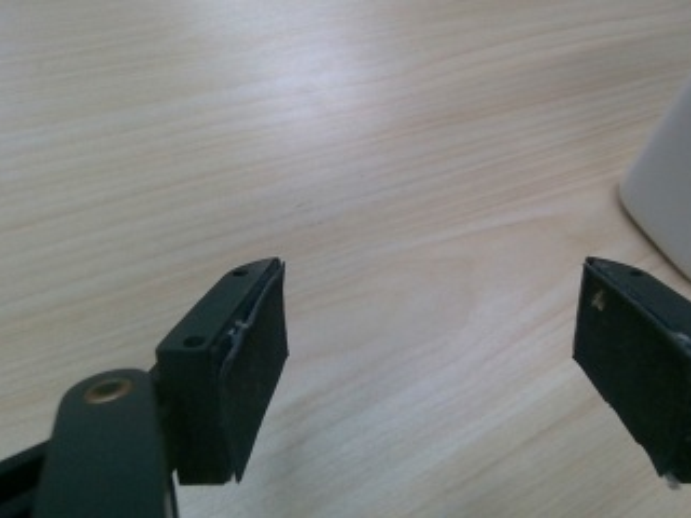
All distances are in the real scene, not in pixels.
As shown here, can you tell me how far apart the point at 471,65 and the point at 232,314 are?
0.698ft

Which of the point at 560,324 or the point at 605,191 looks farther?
the point at 605,191

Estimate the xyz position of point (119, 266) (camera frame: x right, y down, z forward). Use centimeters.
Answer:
(-7.6, 0.3, 16.6)

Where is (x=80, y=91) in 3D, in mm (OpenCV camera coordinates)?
(-114, -73, 214)

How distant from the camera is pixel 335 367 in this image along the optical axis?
149 millimetres

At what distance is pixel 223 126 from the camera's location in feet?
0.676

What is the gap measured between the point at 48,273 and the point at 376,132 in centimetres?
13.5

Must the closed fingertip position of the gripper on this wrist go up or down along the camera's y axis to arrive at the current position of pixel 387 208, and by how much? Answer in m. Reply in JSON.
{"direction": "up", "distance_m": 0.028}

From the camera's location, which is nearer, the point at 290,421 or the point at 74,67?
the point at 290,421

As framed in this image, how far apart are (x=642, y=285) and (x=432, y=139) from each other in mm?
141

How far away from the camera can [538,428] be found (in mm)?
141

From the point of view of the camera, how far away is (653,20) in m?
0.277

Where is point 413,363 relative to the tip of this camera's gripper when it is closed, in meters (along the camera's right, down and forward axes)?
(0.003, 0.026, 0.039)

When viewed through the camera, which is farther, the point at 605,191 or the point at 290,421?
the point at 605,191

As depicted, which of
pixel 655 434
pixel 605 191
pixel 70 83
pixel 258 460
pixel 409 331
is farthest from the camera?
pixel 70 83

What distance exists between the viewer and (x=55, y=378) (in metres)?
0.145

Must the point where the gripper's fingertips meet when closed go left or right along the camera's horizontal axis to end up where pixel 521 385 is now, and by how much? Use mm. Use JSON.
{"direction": "right", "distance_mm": 38}

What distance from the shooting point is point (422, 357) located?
0.152 metres

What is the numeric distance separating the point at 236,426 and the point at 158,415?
0.044 feet

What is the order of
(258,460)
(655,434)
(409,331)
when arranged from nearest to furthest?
1. (655,434)
2. (258,460)
3. (409,331)

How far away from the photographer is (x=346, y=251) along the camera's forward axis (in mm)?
173

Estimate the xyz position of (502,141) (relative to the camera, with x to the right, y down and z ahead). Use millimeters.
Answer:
(72, -54, 210)

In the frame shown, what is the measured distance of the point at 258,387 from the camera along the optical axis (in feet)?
0.279

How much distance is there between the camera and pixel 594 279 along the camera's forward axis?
0.289 feet

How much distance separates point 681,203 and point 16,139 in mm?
256

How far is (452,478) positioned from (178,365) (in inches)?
3.79

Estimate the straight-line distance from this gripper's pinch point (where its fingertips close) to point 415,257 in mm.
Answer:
62
